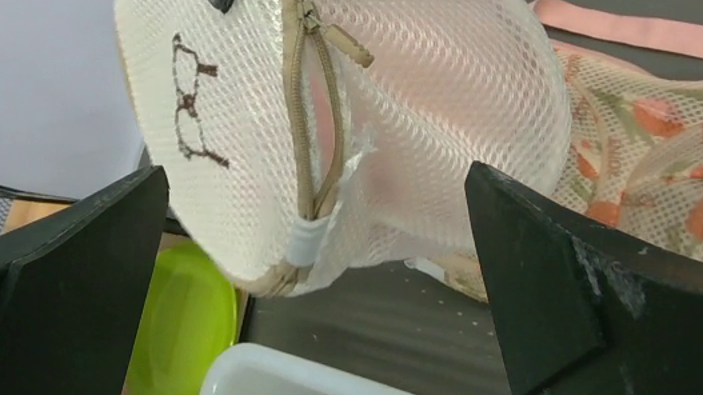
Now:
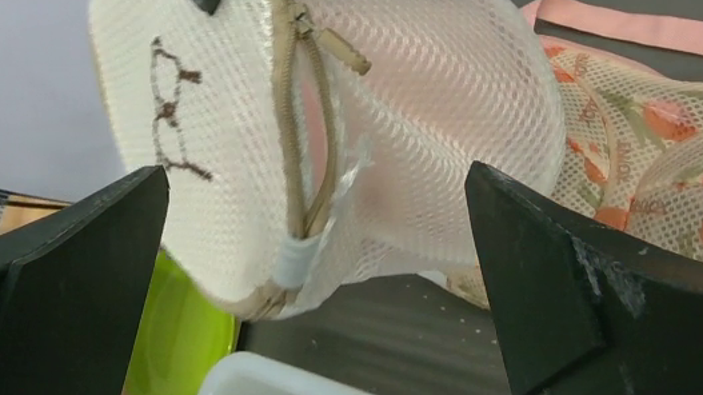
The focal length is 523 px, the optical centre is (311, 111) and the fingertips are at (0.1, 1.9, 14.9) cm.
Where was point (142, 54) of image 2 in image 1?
[163, 49]
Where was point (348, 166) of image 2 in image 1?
[353, 151]
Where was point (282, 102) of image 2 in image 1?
[291, 92]
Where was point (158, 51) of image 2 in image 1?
[178, 46]
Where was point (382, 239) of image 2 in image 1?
[392, 224]
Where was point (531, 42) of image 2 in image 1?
[538, 34]
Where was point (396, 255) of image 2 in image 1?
[407, 240]
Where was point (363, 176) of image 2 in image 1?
[368, 162]
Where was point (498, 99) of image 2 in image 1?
[503, 90]
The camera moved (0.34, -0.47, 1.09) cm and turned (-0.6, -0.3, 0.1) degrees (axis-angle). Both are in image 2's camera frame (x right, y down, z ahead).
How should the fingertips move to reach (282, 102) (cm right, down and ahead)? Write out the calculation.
Match in image 1: (291, 92)
Lens distortion: small
With the camera's turn undone = (291, 92) rotated by (0.6, 0.3, -0.1) degrees = (294, 87)
Disparity in y = 87 − 102 = -15 px
Pixels from centre = 87 − 111 = -24 px
Depth = (focal length × move down − pixels from centre × move ahead) / disparity = (523 × (-0.47) − (-24) × 1.09) / (-15) = (-245.81 − (-26.16)) / (-15) = -219.65 / (-15) = 14.6 cm
Right of the camera = (x − centre x) × depth / focal length = (282 − 311) × 14.6 / 523 = -0.8 cm
Down from the camera = (y − centre y) × depth / focal length = (102 − 111) × 14.6 / 523 = -0.3 cm
From the fingertips = (right, down, depth) − fingertips = (-0.8, -0.3, 14.6) − (0.1, 1.9, 14.9) = (-0.9, -2.2, -0.3) cm
Between the fingers? no
